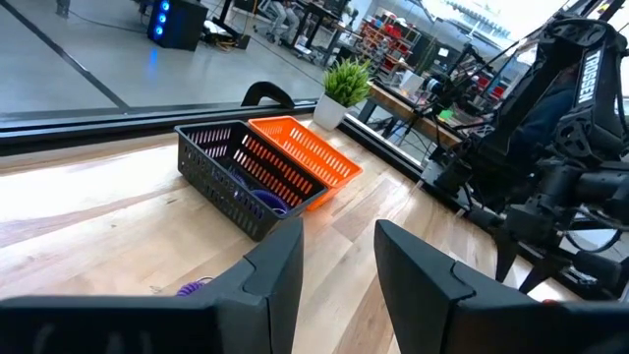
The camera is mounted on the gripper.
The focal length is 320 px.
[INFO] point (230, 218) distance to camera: 0.337m
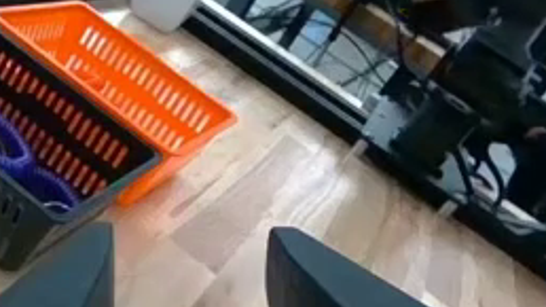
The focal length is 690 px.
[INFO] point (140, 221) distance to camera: 0.421m
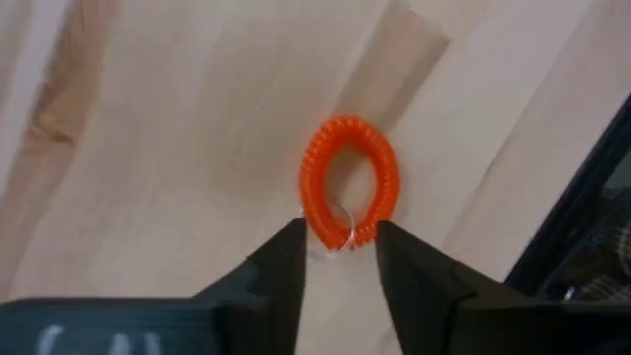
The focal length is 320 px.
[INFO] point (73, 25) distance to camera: 0.104m
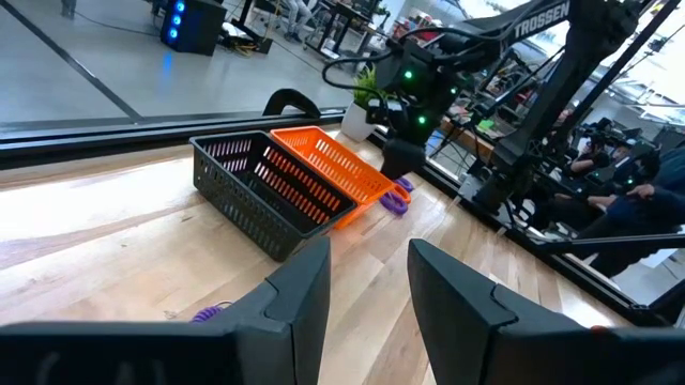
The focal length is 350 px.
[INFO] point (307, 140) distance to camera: 0.517m
